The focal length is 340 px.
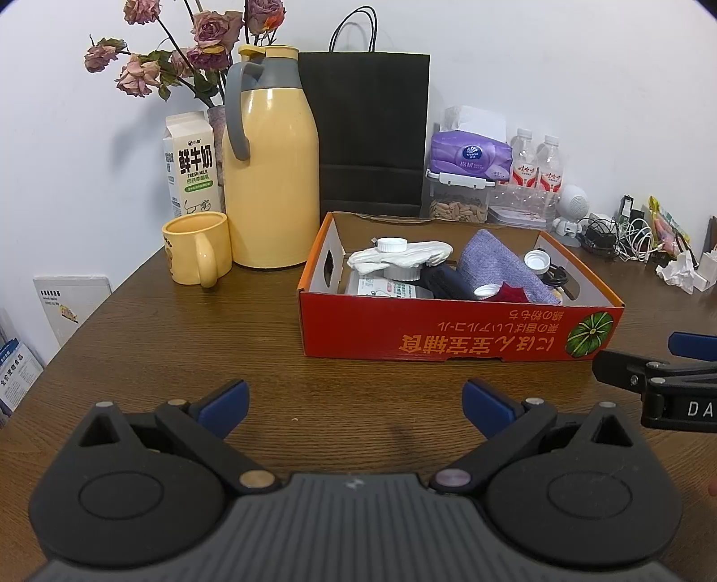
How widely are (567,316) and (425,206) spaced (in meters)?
0.367

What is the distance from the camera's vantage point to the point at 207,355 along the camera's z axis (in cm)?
30.1

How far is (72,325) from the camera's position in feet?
2.736

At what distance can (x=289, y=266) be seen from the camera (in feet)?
1.515

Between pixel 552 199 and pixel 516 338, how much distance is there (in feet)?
1.560

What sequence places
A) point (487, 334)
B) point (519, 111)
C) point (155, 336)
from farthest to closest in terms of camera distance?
point (519, 111) → point (155, 336) → point (487, 334)

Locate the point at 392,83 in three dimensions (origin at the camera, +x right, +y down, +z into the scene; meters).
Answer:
(0.057, -0.342, 0.450)

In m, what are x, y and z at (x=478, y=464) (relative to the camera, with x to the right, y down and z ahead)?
(0.027, 0.036, 0.064)

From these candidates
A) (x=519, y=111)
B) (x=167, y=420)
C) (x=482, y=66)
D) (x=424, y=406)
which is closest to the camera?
(x=167, y=420)

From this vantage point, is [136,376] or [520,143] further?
[520,143]

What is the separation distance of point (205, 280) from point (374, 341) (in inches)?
8.82

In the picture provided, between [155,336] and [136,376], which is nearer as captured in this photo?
[136,376]

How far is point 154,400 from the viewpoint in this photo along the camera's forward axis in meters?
0.245

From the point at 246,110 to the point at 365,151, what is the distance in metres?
0.220

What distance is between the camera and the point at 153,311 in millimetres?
359

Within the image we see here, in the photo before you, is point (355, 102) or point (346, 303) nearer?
point (346, 303)

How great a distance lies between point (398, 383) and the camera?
0.280 meters

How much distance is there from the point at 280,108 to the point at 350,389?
13.40 inches

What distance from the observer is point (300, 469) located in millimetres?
204

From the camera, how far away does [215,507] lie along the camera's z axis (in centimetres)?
4.8

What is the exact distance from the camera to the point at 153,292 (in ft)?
1.310

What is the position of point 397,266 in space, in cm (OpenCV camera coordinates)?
(3.6, -2.9, 29.4)

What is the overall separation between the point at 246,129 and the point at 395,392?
0.345 metres
